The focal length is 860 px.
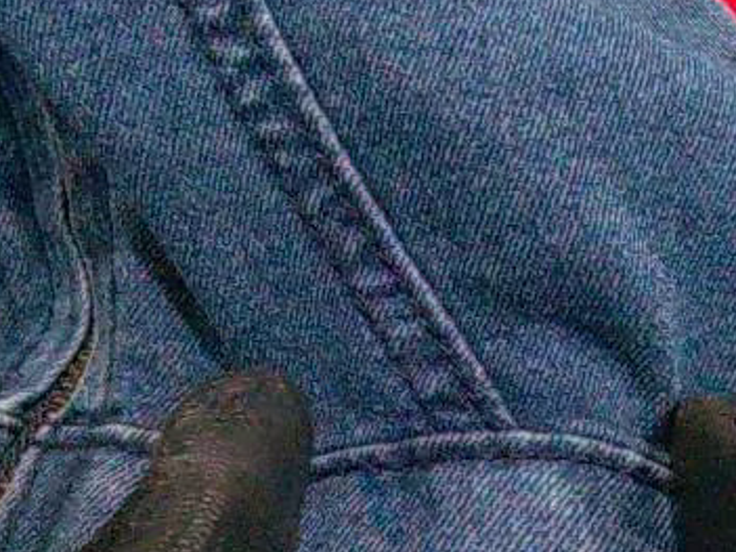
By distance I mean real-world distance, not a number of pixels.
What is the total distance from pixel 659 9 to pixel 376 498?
9.2 centimetres

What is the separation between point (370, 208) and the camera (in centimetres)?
10.5

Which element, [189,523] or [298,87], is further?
[298,87]

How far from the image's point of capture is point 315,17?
10.5 cm

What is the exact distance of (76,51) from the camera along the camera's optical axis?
10.6 centimetres

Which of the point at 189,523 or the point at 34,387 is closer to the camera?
the point at 189,523

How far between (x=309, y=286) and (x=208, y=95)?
0.026 meters

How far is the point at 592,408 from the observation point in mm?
102

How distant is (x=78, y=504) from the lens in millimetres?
106

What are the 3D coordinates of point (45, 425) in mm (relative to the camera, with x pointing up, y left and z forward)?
(-20, 43, 115)

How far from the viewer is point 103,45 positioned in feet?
0.350

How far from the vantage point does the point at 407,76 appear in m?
0.104

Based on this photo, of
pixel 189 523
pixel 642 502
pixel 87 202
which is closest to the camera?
pixel 189 523

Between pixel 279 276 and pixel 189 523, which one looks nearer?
pixel 189 523

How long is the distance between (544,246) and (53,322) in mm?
71

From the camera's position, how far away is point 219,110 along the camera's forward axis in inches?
4.24

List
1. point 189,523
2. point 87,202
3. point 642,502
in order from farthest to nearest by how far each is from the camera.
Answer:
point 87,202, point 642,502, point 189,523

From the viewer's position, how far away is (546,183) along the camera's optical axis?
0.103 metres

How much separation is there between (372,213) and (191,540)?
5.2cm

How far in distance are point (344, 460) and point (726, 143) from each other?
0.208 feet

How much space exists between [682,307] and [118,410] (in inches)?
2.97

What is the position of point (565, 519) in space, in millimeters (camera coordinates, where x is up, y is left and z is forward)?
(-28, -23, 94)

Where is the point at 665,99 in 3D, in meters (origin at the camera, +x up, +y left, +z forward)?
(0.022, -0.038, 0.108)
